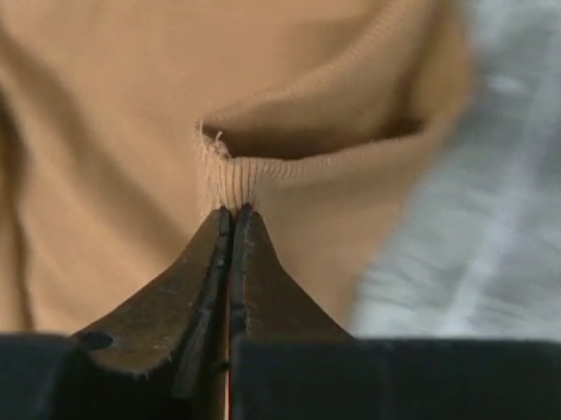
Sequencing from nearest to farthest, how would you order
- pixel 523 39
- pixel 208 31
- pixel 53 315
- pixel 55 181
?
pixel 523 39 → pixel 208 31 → pixel 55 181 → pixel 53 315

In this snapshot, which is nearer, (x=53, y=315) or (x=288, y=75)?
(x=288, y=75)

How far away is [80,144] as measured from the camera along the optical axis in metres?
0.213

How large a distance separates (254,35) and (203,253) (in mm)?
93

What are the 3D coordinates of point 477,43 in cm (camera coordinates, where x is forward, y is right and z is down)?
(16.9, 5.3, -4.5)

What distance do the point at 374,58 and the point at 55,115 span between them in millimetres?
113

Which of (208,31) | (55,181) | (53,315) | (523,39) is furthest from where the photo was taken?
(53,315)

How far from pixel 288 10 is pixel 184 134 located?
0.175 feet

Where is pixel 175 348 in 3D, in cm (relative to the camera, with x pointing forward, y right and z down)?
(7.2, -1.2, 1.5)

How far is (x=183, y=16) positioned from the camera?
188 millimetres

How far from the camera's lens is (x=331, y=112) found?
0.550ft

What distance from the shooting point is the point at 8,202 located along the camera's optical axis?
23.0cm

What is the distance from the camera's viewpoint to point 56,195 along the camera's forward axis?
0.728ft

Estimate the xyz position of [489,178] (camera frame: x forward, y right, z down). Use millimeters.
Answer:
(182, 60, -9)

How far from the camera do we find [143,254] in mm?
219

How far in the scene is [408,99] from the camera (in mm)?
177

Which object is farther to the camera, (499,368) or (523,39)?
(523,39)

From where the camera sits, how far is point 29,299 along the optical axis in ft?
0.811

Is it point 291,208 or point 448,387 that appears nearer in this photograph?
point 448,387

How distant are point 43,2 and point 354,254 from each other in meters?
0.129

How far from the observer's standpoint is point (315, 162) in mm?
157

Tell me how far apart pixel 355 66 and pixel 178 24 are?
6.1cm

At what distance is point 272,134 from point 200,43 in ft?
0.152
